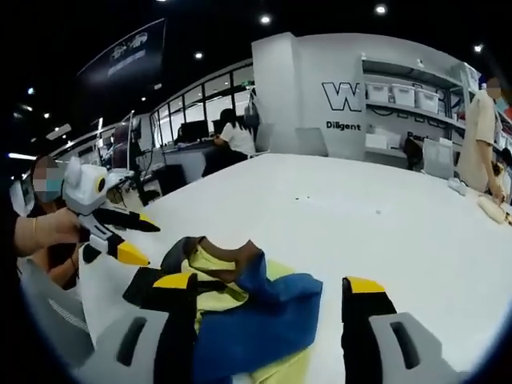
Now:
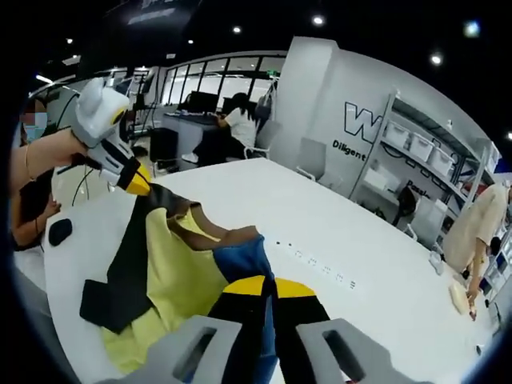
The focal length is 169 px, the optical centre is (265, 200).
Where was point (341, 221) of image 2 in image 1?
[351, 174]
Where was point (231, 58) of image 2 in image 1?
[204, 84]
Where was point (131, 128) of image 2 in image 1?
[134, 177]
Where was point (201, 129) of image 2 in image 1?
[201, 153]
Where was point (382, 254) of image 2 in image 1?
[399, 188]
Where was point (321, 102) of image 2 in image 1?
[300, 92]
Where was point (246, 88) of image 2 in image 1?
[229, 105]
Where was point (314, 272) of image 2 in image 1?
[338, 210]
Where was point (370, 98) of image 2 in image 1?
[342, 70]
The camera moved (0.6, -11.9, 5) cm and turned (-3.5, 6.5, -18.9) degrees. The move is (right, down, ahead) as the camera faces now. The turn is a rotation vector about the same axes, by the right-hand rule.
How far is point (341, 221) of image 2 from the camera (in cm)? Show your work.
Same point in image 1: (351, 174)
Lens distortion: too large to triangulate
Depth ≈ 61.6 cm
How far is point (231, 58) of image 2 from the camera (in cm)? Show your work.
Same point in image 1: (204, 84)
Lens distortion: too large to triangulate
Depth ≈ 301.7 cm
